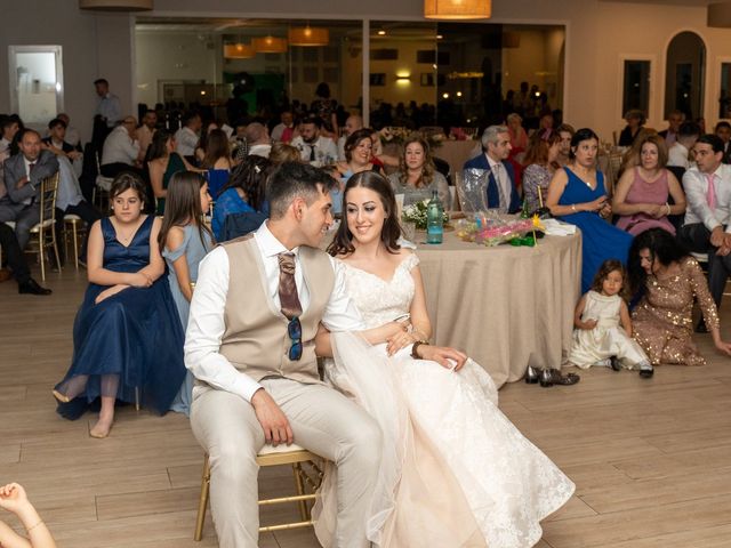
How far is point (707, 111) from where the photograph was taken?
1812 cm

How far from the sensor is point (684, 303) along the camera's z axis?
6094 millimetres

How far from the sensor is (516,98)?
54.2 feet

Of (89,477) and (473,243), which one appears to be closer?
(89,477)

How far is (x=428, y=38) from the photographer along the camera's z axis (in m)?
15.9

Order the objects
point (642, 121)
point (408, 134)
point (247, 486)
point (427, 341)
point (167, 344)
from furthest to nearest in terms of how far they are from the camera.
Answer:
point (642, 121), point (408, 134), point (167, 344), point (427, 341), point (247, 486)

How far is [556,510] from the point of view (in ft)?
12.1

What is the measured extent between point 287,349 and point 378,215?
33.4 inches

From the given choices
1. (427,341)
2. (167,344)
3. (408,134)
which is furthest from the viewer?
(408,134)

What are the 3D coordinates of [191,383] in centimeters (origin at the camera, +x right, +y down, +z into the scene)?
(-86, 54, 503)

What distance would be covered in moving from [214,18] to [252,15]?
22.5 inches

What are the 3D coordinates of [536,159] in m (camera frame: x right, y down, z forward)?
(1.49, -1.00, 8.84)

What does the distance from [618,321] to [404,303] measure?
95.3 inches

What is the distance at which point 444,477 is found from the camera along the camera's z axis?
10.5ft

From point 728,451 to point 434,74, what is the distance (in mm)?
12370

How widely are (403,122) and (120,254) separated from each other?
31.1 ft

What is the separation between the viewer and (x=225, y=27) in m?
15.1

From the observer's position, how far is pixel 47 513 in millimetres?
3832

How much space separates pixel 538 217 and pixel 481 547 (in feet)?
10.0

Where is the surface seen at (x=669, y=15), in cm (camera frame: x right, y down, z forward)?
(530, -450, 1762)

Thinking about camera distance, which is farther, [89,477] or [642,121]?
[642,121]

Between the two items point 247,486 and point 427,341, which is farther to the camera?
point 427,341

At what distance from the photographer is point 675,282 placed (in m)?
6.12
